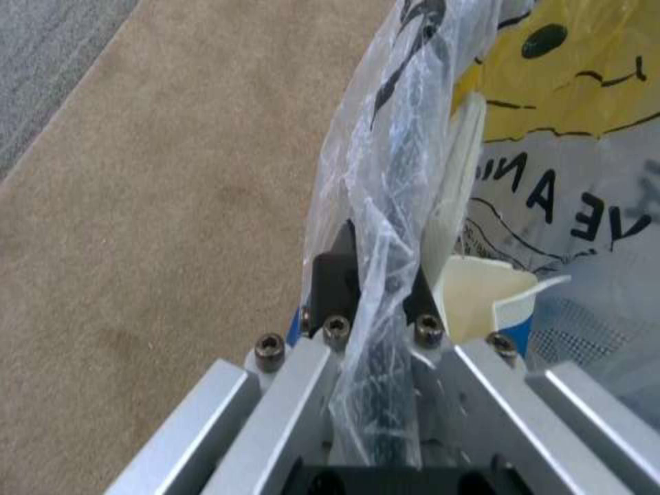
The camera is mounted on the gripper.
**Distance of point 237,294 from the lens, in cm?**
42.7 centimetres.

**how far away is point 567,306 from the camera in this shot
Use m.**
0.208 metres.

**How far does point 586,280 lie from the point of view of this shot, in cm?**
19.6 centimetres.

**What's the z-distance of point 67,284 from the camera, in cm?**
40.2 centimetres.

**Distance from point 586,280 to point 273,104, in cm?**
47.6 centimetres.

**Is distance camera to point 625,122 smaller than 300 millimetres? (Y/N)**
Y.

